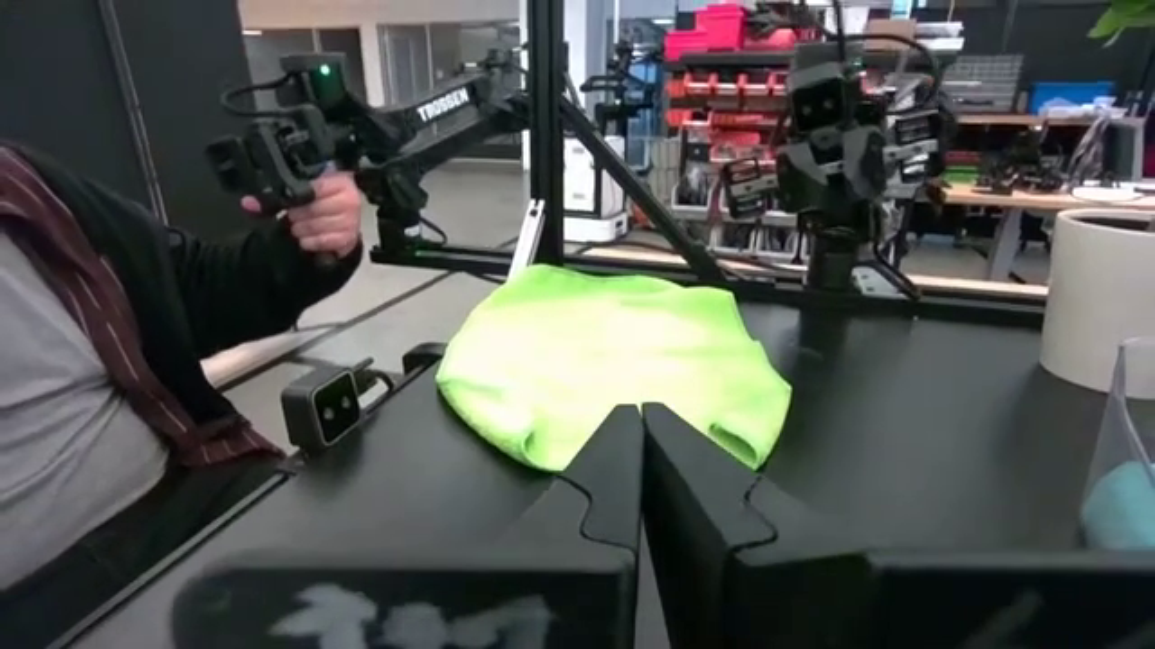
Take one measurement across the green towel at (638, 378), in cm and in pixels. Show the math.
Actual span ~ 29.6 cm
Edge pixels: (446, 356), (789, 397)
Span in pixels = sqrt((789 - 446)**2 + (397 - 356)**2) = 345 px
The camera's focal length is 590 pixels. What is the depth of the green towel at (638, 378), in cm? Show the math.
Depth = focal length * actual span / span in pixels = 590 * 29.6 / 345 = 50.6 cm
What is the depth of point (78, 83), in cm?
179.4
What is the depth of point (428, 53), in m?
4.42
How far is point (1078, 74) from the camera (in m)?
3.61
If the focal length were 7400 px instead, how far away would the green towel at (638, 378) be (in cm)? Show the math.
Depth = focal length * actual span / span in pixels = 7400 * 29.6 / 345 = 634.9 cm
